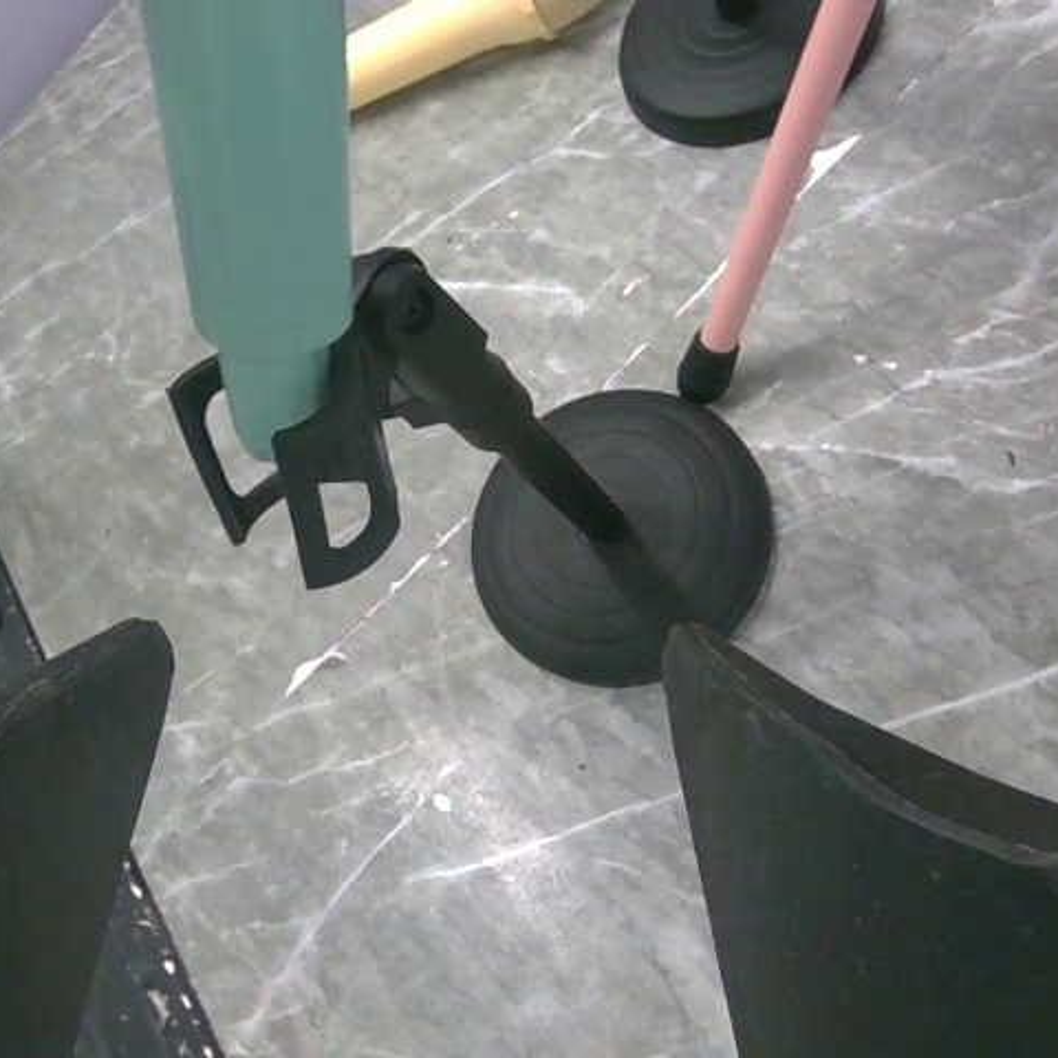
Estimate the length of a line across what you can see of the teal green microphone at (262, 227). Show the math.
True span ≈ 3.0 cm
Edges: (179, 231), (349, 224)
Apparent span = √((349 - 179)² + (231 - 224)²) = 170 px
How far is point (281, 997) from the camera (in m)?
0.371
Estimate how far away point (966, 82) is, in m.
0.363
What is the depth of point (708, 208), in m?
0.397
